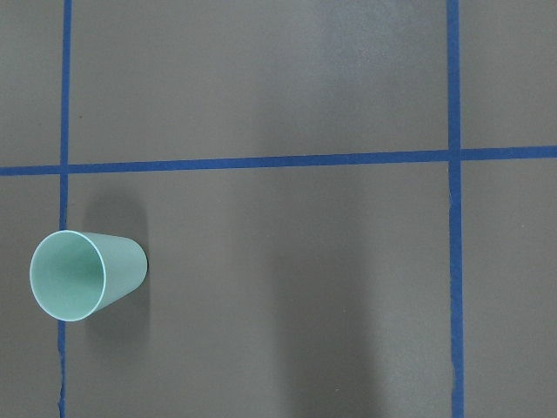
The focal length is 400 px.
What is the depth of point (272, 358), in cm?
38.9
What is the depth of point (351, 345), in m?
0.374
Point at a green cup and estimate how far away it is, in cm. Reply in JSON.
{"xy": [82, 272], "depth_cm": 40.6}
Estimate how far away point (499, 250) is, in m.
0.348
